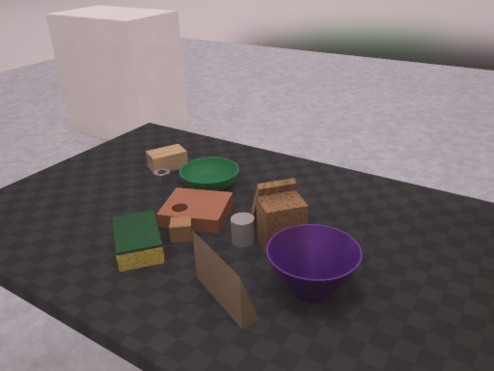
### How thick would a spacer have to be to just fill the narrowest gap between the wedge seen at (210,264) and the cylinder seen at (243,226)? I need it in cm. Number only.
7.3

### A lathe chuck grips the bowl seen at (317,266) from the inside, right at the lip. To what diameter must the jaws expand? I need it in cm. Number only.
12.6

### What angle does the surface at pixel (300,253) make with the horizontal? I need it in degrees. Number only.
61

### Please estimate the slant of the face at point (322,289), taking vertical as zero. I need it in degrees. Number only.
28

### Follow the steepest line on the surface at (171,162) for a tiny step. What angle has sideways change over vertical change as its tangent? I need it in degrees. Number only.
0

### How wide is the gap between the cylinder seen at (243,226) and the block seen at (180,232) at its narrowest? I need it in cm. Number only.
6.7

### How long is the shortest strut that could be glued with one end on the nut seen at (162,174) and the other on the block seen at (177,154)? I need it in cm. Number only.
1.0

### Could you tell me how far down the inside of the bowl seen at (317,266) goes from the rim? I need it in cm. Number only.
6.7

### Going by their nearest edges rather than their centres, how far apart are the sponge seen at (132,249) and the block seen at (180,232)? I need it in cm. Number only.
1.7

